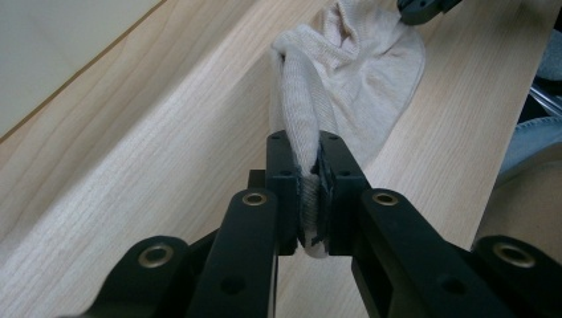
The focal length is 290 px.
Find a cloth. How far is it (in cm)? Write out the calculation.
Position in the image: (347, 68)
Opposite edges: (272, 89), (379, 148)
Span in the image = sqrt((379 - 272)**2 + (148 - 89)**2) = 122 px
Actual span ~ 7.3 cm
Distance = focal length * actual span / span in the image = 290 * 7.3 / 122 = 17.4 cm
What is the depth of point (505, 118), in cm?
20.0
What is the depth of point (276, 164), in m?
0.092
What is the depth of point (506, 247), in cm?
6.2
